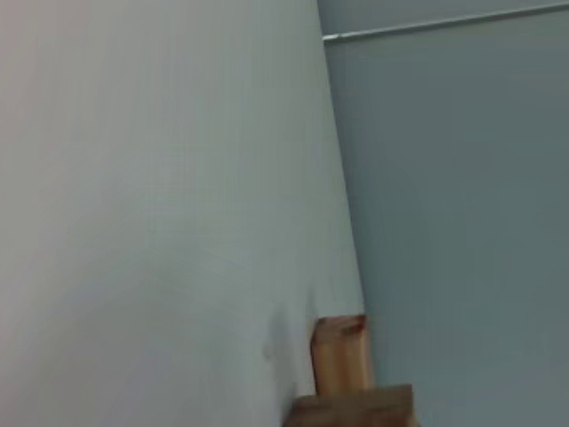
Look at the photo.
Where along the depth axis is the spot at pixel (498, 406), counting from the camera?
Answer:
Roughly 541 millimeters from the viewpoint.
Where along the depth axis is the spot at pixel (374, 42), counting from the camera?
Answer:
Roughly 521 millimeters from the viewpoint.
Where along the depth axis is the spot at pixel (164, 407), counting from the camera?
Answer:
Roughly 139 millimeters from the viewpoint.
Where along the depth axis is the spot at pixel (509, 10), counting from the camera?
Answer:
Roughly 507 millimeters from the viewpoint.
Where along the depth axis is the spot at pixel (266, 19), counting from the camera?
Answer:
Roughly 305 millimeters from the viewpoint.
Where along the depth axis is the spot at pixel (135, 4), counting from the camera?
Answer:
Roughly 156 millimeters from the viewpoint.
